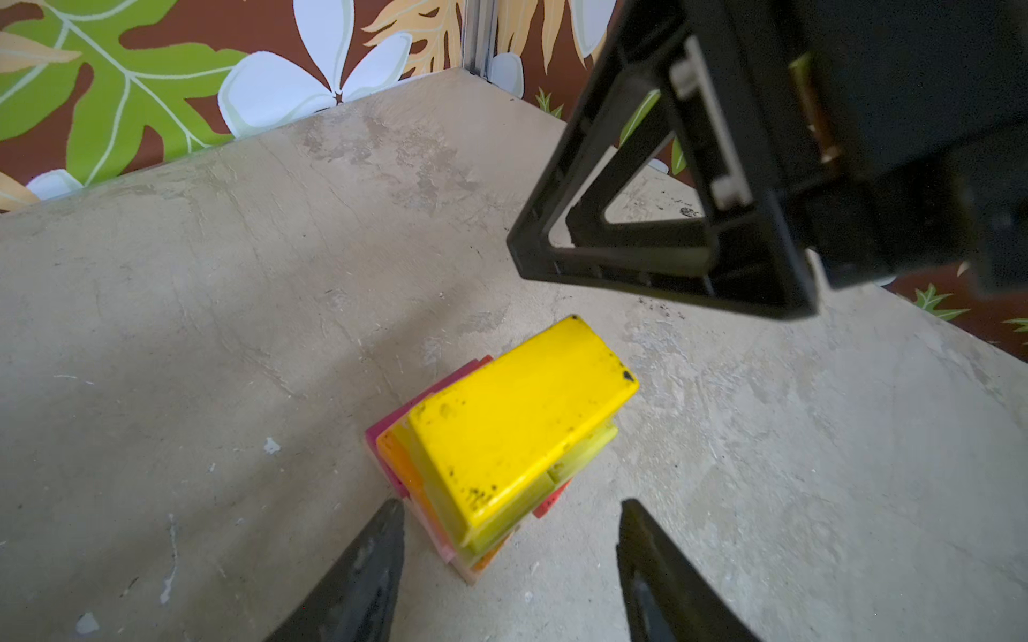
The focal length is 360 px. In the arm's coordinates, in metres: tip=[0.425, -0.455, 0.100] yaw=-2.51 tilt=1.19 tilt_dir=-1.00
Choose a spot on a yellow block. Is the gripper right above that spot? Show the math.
Yellow block: at (487, 435)
Where the gripper would land: (509, 524)
Offset right in the picture ≈ -0.008 m
Offset up in the picture ≈ 0.012 m
Picture right, in the arm's axes = (cos(yaw), sin(yaw)) = (cos(-2.51), sin(-2.51)) = (-0.807, -0.590)
Picture up, in the arm's axes = (-sin(yaw), cos(yaw)) = (0.590, -0.807)
Move = offset right * picture right + offset up * picture up = -0.008 * (-0.807, -0.590) + 0.012 * (0.590, -0.807) = (0.014, -0.005) m
Goal = tip + move = (0.425, -0.455) + (0.014, -0.005) = (0.439, -0.460) m
Distance to move = sqrt(0.014^2 + (-0.005)^2) = 0.015 m
Lined up (within 0.02 m)? 0.015 < 0.02, so yes
